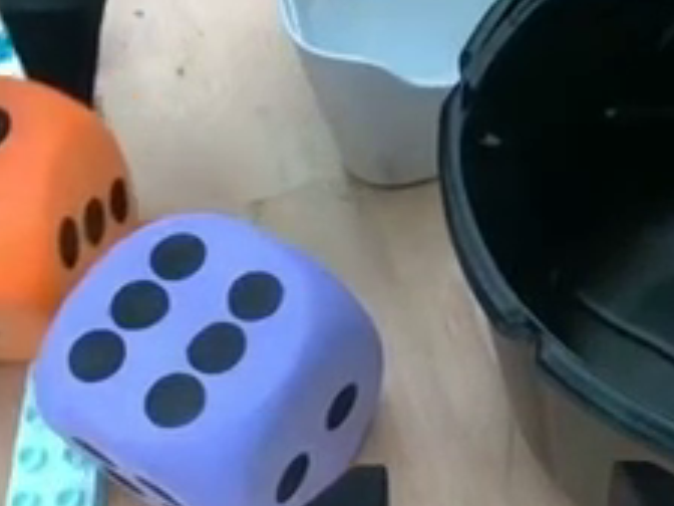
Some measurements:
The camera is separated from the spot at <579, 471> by 25.3 centimetres.
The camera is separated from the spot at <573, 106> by 29.3 centimetres.
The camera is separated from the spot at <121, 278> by 29.3 centimetres.
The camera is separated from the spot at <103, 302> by 28.9 centimetres.
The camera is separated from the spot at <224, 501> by 26.9 centimetres.
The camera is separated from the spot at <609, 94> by 30.4 centimetres.
